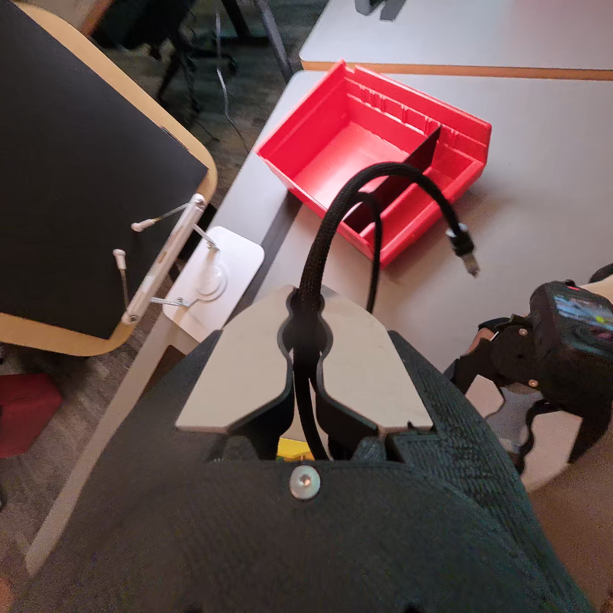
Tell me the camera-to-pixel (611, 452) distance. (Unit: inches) 11.5 inches
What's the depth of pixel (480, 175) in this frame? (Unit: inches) 14.7 inches
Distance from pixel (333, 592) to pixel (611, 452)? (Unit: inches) 17.5 inches
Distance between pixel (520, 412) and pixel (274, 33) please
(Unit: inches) 32.4 inches
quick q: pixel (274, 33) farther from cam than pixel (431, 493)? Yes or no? yes
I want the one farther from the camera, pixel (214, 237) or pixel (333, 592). pixel (214, 237)
